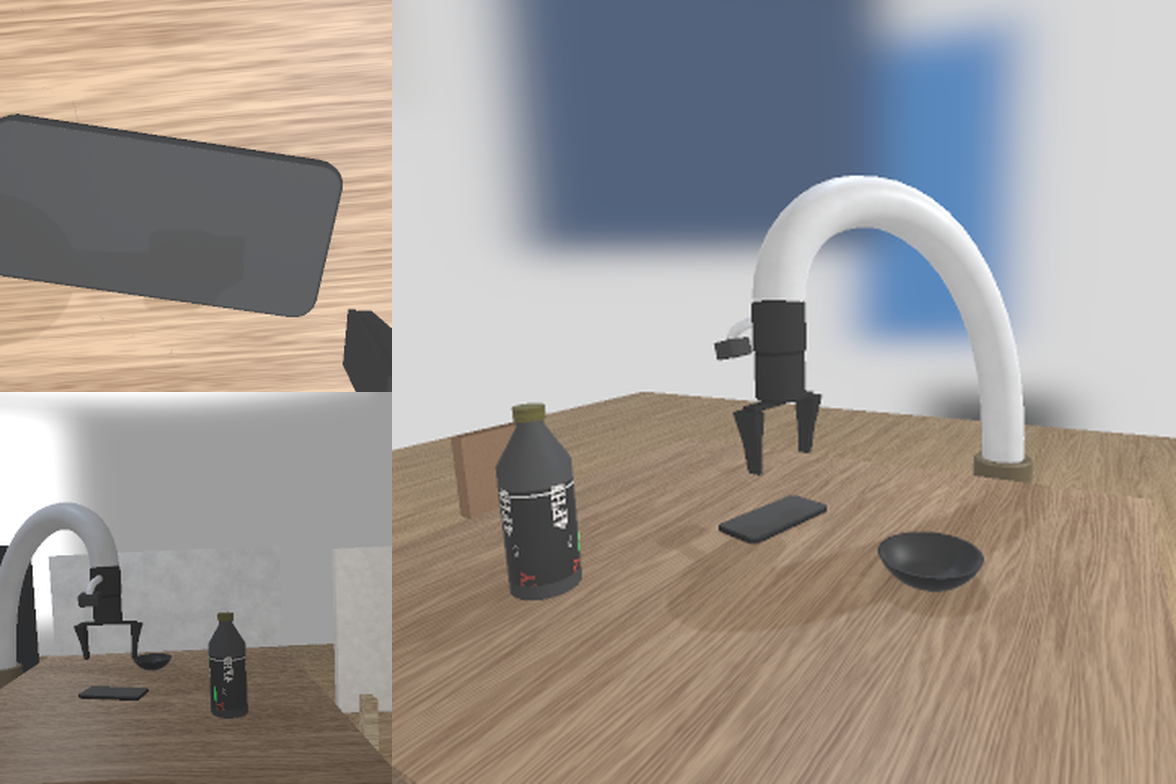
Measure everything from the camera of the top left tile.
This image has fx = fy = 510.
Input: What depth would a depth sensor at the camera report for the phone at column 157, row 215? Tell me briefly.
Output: Somewhere near 8.1 inches.
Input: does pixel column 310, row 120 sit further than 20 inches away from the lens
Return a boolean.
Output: false
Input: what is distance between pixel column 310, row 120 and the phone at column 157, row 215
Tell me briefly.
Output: Estimated: 2.9 inches.
